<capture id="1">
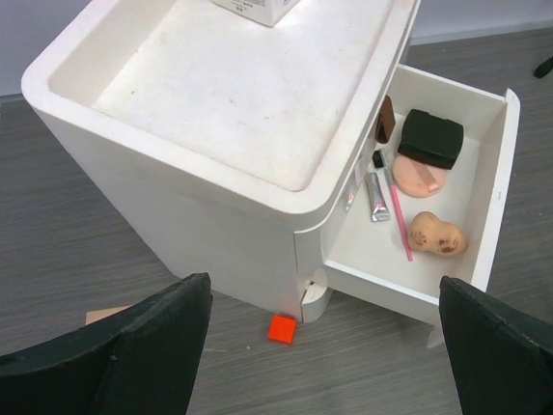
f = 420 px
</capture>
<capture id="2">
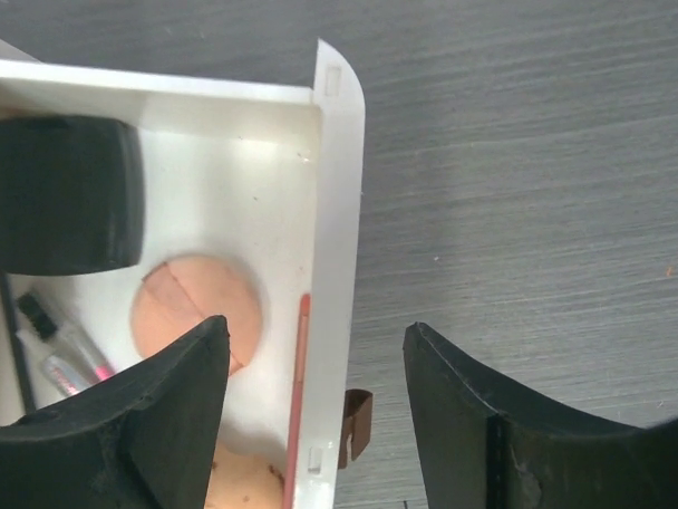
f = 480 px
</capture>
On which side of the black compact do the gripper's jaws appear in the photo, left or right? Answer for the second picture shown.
right
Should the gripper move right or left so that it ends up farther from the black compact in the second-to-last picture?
left
